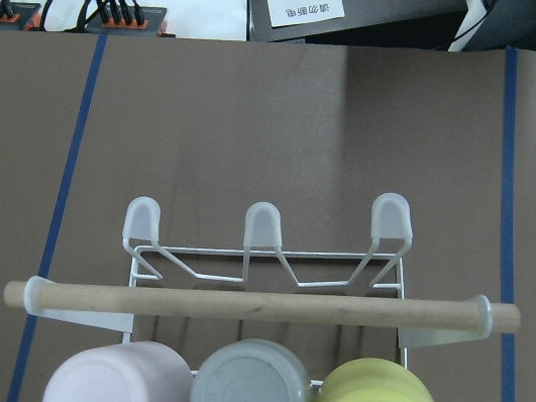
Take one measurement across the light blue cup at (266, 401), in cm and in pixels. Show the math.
True size ≈ 6.1 cm
Edge pixels: (191, 401), (311, 401)
Size in the image = 311 - 191 = 120 px
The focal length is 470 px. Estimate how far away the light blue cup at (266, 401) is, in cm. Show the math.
Distance = focal length × true size / size in the image = 470 × 6.1 / 120 = 23.9 cm
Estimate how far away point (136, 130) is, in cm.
45.4
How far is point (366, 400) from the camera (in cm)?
22.1
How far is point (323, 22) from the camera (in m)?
0.506
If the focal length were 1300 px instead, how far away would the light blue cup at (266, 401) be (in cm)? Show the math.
Distance = focal length × true size / size in the image = 1300 × 6.1 / 120 = 66.1 cm
